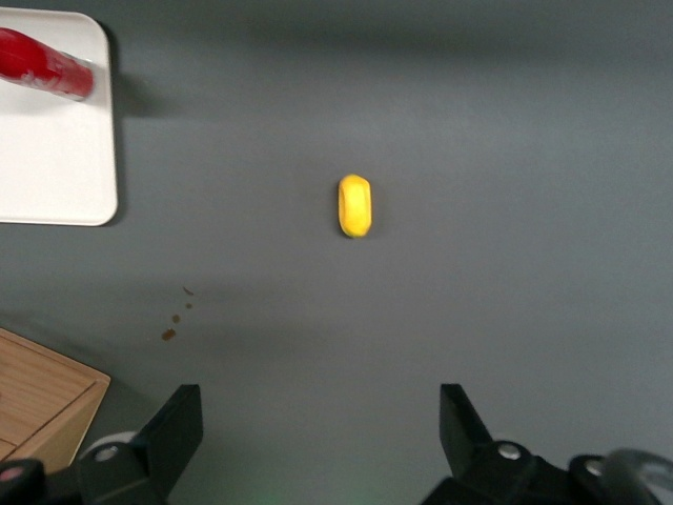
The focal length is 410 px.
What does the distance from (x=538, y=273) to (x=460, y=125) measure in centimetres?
24.8

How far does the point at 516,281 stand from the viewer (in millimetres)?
604

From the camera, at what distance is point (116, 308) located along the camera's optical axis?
0.582m

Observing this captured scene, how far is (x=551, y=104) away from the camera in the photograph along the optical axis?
1.829 feet

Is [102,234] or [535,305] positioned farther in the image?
[535,305]

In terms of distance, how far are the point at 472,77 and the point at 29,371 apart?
71.4cm

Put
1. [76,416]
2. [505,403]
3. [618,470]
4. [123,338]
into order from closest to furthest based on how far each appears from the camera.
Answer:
[618,470] < [76,416] < [123,338] < [505,403]

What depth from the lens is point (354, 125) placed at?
55.0 cm

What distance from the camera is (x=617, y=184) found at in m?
0.584

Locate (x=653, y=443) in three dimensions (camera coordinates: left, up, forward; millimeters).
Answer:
(-521, -318, 671)

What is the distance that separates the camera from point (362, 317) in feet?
1.974

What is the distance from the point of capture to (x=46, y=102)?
1.718 feet

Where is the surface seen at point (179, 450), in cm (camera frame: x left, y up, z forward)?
(4.9, -6.0, 12.1)

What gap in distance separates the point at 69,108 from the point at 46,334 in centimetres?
32.1

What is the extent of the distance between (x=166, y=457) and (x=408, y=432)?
0.598 meters

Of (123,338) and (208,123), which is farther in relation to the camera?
(123,338)

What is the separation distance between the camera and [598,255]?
0.602m

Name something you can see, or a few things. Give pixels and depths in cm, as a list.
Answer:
- tray (58, 168): 54.0 cm
- bottle (42, 63): 42.8 cm
